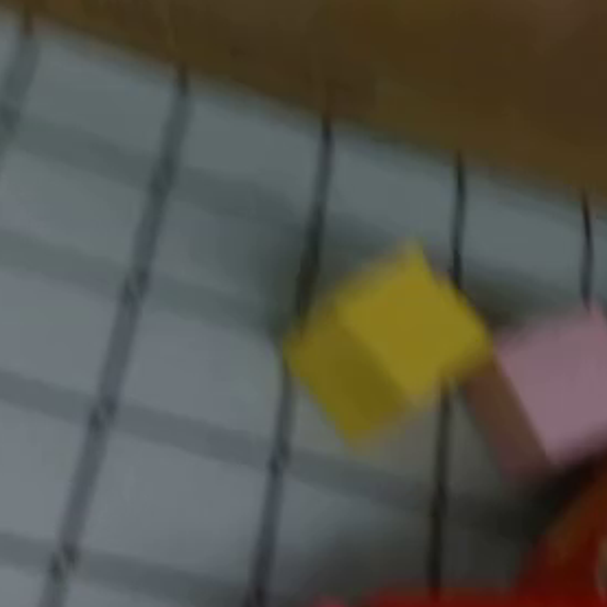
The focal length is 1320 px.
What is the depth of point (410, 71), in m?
0.415
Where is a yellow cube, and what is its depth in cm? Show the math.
Location: (382, 342)
Endpoints: (316, 396), (455, 292)
Apparent size = √((455 - 316)² + (396 - 292)²) = 174 px
Real size ≈ 5.0 cm
Depth = focal length × real size / apparent size = 1320 × 5.0 / 174 = 37.9 cm
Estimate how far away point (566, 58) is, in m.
0.403
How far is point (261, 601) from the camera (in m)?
0.342
